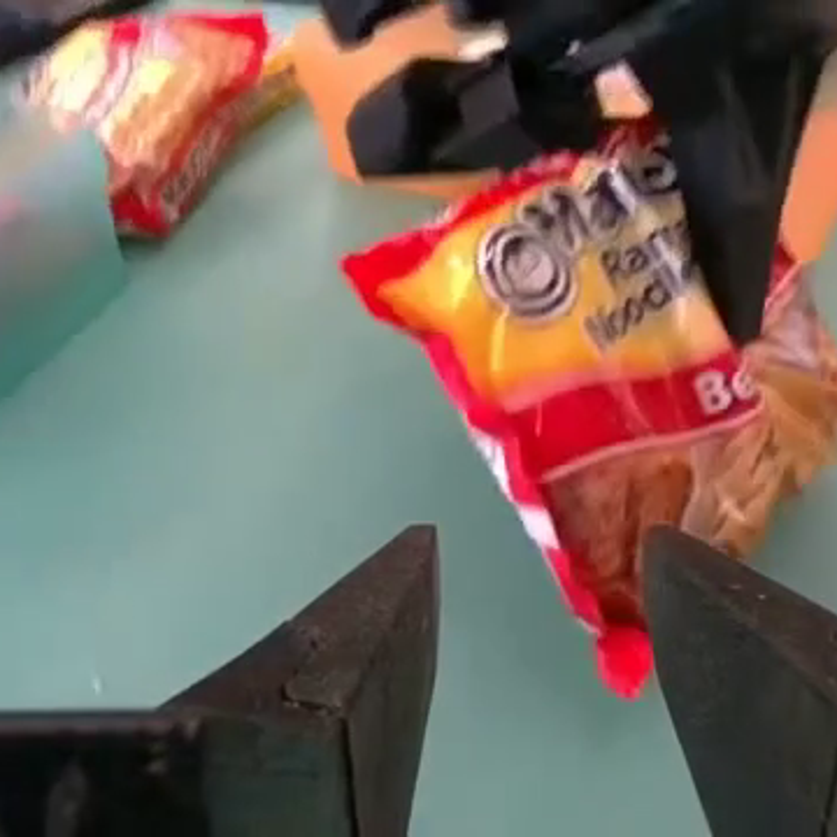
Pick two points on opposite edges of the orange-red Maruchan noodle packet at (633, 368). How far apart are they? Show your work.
Real size ~ 9.8 cm
Opposite edges: (511, 176), (750, 550)
Size in pixels = sqrt((750 - 511)**2 + (550 - 176)**2) = 444 px
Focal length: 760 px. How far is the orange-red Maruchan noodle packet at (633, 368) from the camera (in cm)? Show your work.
Distance from the camera = focal length * real size / size in pixels = 760 * 9.8 / 444 = 16.8 cm
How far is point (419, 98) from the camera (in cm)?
21.4
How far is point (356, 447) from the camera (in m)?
0.238
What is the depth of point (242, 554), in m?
0.210
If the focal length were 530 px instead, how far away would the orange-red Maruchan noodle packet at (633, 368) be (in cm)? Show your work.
Distance from the camera = focal length * real size / size in pixels = 530 * 9.8 / 444 = 11.7 cm
